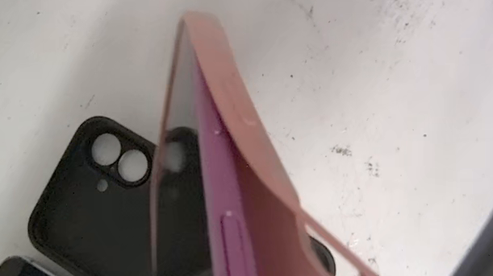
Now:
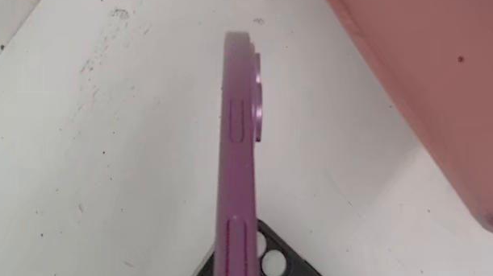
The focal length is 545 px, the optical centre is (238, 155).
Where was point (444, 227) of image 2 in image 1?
[309, 89]
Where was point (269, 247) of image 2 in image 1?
[127, 148]
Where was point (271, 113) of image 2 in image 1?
[102, 0]
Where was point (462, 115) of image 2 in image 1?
moved
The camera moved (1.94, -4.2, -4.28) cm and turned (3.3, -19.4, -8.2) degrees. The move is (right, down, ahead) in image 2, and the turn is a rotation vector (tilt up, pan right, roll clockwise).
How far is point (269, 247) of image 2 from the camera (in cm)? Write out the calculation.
Match in image 1: (127, 148)
Lens distortion: small, but non-square pixels can throw off triangulation
Depth ≈ 34.0 cm
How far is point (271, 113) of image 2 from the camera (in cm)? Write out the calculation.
Match in image 1: (102, 0)
Lens distortion: small, but non-square pixels can throw off triangulation
Depth ≈ 37.0 cm
